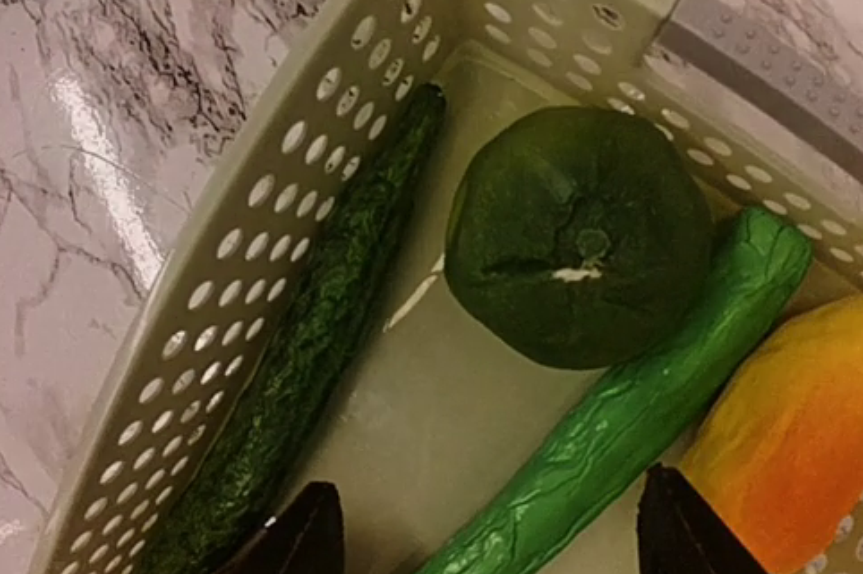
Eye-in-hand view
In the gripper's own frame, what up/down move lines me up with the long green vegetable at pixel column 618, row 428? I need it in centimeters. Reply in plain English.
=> You'd move 4.7 centimeters down.
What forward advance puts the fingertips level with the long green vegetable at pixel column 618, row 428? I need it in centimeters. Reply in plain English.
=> Something like 6.1 centimeters.
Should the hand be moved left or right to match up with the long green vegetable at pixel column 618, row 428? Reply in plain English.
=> Right, that's it.
